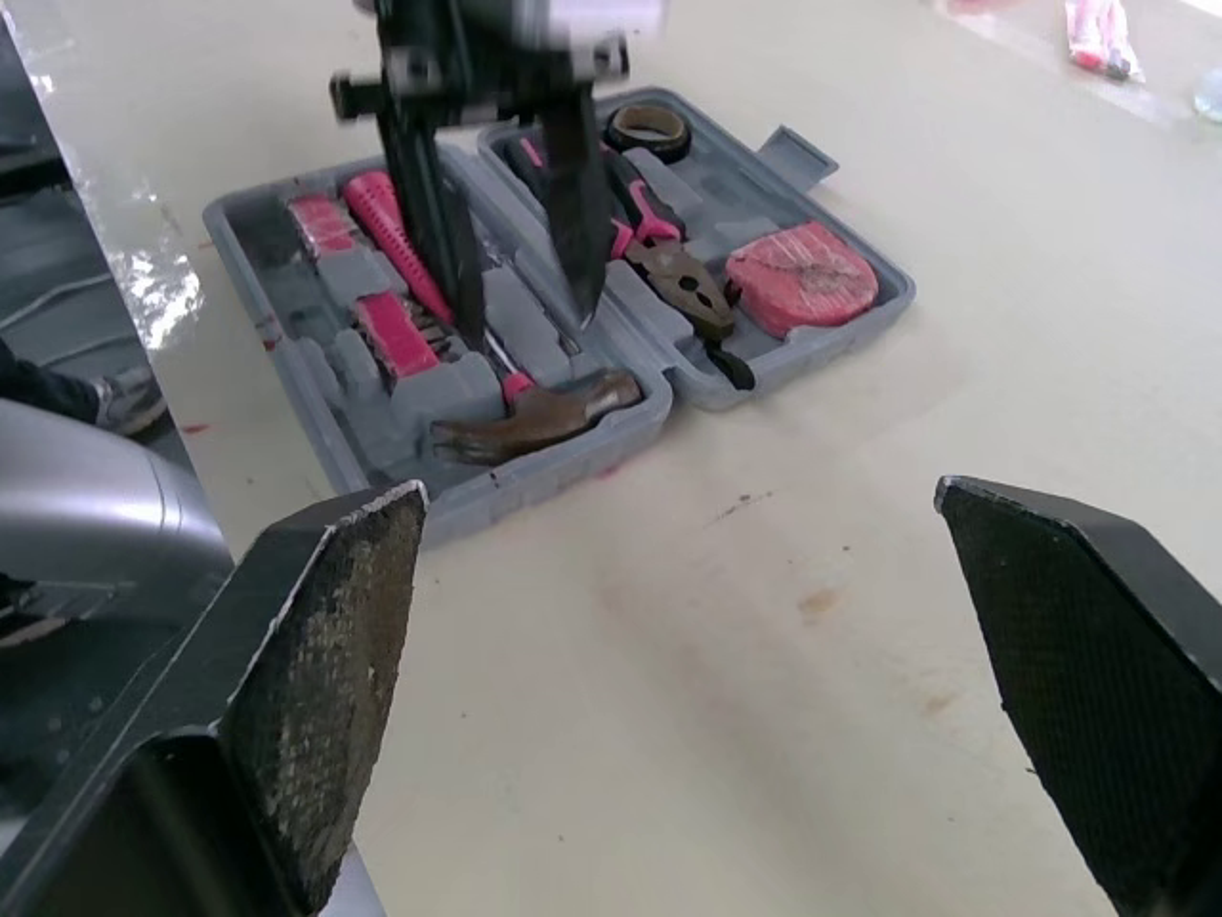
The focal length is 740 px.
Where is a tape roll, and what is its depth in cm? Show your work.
Pixel: (652, 128)
Edge pixels: (609, 118), (692, 140)
Size in the image = sqrt((692 - 609)**2 + (140 - 118)**2) = 86 px
Actual size ~ 4.5 cm
Depth = focal length * actual size / size in the image = 740 * 4.5 / 86 = 38.7 cm
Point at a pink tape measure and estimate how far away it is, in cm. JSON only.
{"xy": [802, 276], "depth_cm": 31.7}
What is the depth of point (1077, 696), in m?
0.07
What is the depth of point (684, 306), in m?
0.30
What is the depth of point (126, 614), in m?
0.44
